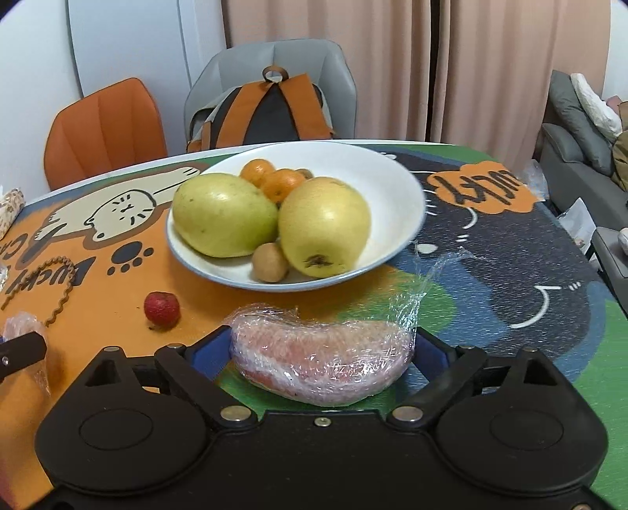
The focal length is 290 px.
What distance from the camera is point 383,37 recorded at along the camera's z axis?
42.79 inches

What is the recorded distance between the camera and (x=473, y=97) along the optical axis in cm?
124.9

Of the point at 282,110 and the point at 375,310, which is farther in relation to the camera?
the point at 282,110

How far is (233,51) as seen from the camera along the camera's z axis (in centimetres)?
66.0

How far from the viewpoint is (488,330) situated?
6.71 inches

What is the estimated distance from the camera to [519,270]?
20.7cm

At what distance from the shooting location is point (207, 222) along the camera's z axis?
182mm

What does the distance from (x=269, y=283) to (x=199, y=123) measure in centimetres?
65.1

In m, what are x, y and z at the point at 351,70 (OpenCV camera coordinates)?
(0.143, -0.914, 1.204)

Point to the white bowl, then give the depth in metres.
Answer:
[393,177], 0.250 metres

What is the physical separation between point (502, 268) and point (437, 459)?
0.703 feet

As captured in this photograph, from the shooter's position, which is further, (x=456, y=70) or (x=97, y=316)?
(x=456, y=70)

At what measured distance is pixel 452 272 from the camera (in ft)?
0.69

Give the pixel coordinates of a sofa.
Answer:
[569, 130]

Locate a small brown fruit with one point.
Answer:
(270, 262)

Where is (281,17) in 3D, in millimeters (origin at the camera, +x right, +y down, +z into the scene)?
(-193, -1127, 1015)

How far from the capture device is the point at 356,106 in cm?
63.9

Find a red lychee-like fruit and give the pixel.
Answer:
[162,309]

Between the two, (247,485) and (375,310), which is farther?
(375,310)

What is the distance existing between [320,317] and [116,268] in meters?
0.20

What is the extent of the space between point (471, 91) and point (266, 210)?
157.2cm
